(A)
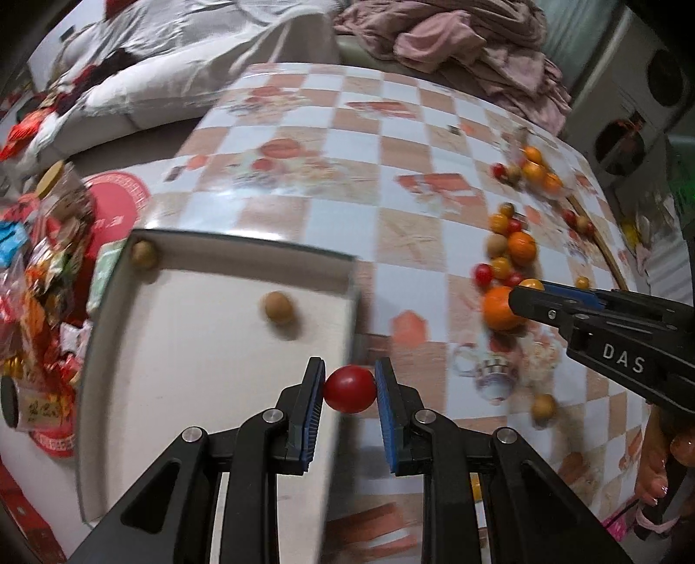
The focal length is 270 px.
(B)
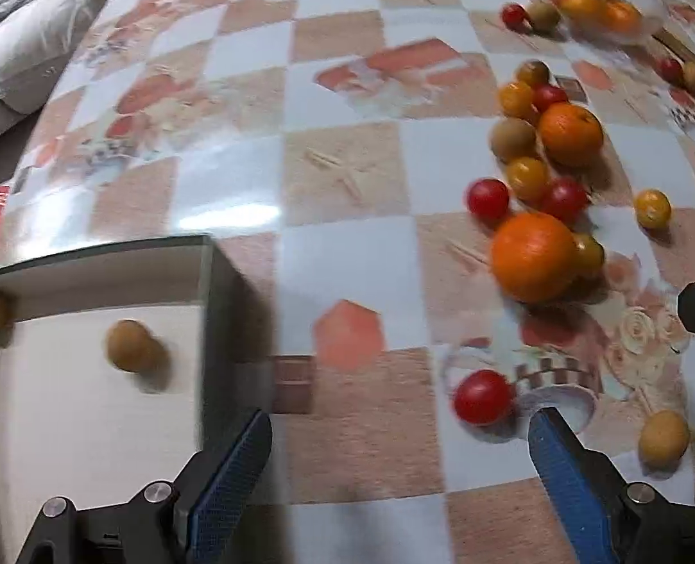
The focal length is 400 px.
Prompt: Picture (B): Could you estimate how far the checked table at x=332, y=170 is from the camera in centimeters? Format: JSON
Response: {"value_cm": 20.1}

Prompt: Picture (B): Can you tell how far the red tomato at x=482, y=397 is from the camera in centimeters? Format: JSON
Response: {"value_cm": 13.9}

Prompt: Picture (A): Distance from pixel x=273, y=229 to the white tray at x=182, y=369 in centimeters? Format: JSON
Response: {"value_cm": 14.3}

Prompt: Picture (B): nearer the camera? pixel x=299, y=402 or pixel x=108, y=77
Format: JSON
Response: {"value": "pixel x=299, y=402"}

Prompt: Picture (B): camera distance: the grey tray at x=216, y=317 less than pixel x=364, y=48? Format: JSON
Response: {"value": true}

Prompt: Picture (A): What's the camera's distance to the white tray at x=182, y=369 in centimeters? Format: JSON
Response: {"value_cm": 17.2}

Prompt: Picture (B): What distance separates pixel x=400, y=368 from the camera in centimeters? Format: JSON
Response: {"value_cm": 16.2}

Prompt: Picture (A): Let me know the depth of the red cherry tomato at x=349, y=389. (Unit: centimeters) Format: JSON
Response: {"value_cm": 10.4}

